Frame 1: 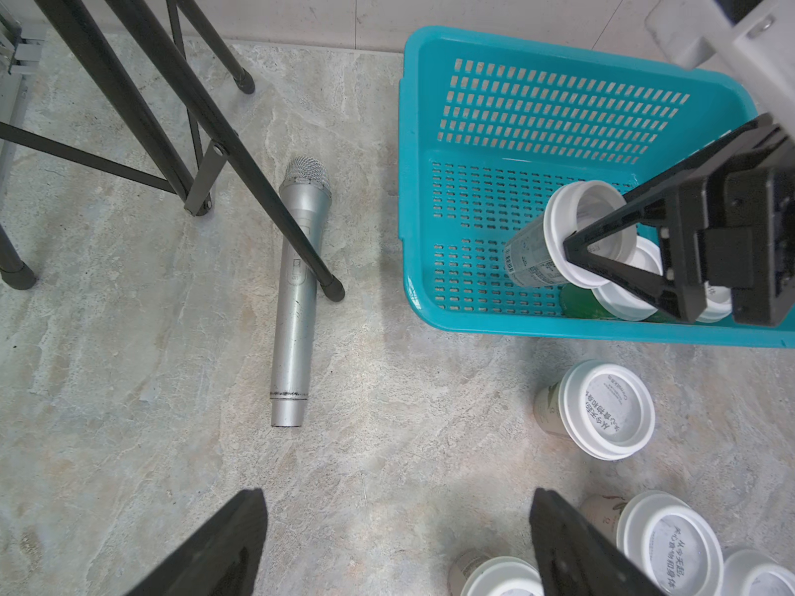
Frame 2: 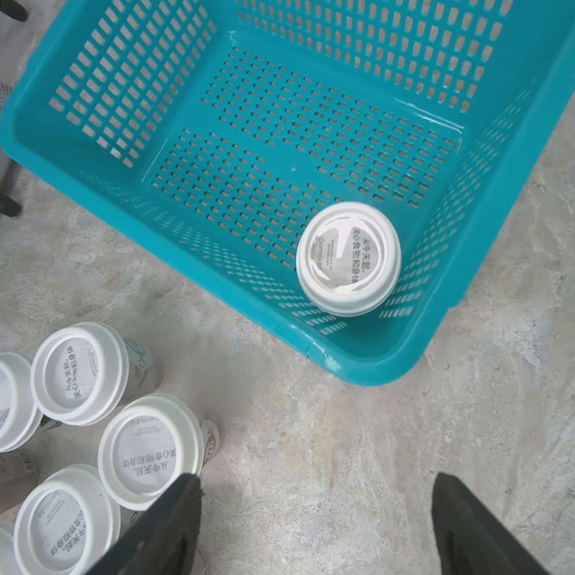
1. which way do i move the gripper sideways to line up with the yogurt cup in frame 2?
left
